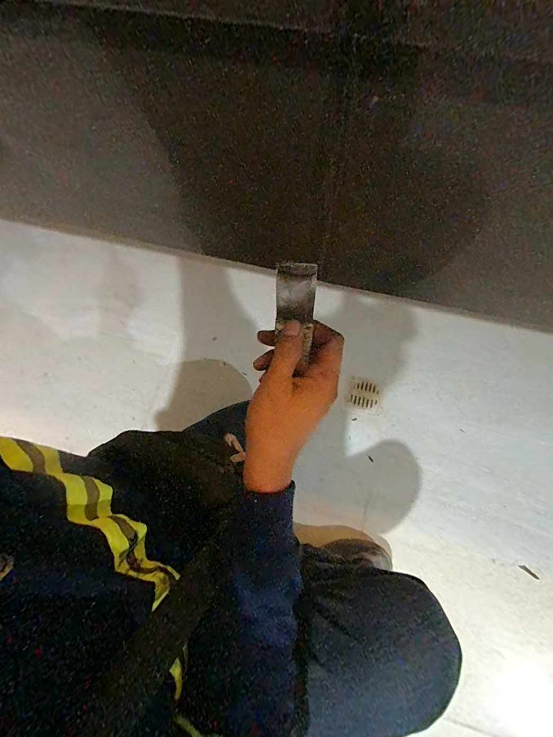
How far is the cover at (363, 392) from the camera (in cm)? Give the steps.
Edges: (348, 394), (380, 394)
Physical size ≈ 8.5 cm
Size in the image = 380 − 348 = 32 px
Focal length ≈ 330 px
Distance from the camera = focal length × physical size ÷ size in the image = 330 × 8.5 ÷ 32 = 87.7 cm
